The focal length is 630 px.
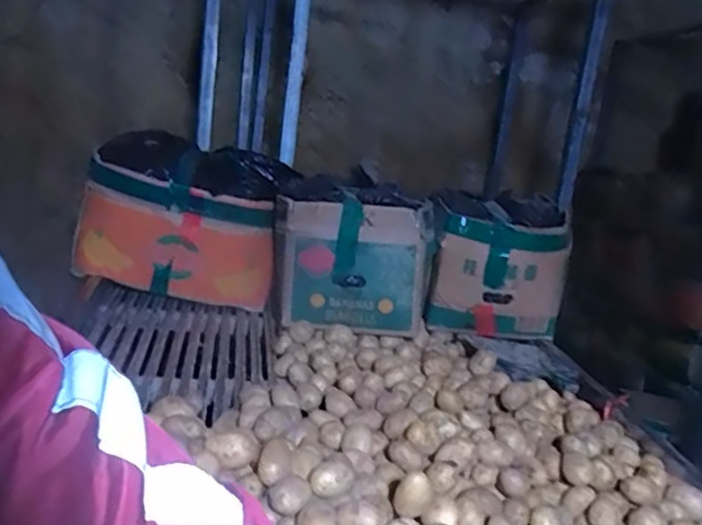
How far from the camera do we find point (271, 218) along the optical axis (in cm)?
138.2

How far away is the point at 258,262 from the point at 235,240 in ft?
0.24

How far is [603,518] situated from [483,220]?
0.68 metres

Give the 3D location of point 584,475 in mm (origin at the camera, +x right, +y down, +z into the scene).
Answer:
(320, 292, 861)

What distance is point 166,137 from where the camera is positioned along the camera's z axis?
1518mm

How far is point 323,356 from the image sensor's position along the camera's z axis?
1.21m

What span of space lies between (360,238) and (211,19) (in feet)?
3.90

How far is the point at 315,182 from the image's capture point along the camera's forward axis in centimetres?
136.1

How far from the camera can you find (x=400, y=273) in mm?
1263

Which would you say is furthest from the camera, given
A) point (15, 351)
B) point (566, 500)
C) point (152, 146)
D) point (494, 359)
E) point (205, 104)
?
point (205, 104)

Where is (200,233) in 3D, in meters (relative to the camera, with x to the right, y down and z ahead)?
(-0.331, -0.064, 1.381)

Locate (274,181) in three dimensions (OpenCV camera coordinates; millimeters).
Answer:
(-177, -189, 1461)

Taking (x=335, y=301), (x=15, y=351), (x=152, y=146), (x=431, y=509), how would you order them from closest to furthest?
(x=15, y=351), (x=431, y=509), (x=335, y=301), (x=152, y=146)

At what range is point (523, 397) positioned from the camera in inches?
42.41

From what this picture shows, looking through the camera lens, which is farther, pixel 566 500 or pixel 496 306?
pixel 496 306

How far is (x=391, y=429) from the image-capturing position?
95.6 centimetres

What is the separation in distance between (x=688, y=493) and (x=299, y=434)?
563 mm

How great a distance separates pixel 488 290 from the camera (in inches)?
53.56

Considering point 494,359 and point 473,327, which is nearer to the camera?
point 494,359

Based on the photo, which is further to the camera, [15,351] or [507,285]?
[507,285]

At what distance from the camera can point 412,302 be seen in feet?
4.16

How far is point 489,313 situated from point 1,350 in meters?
1.25

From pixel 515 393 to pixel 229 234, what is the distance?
2.236 ft
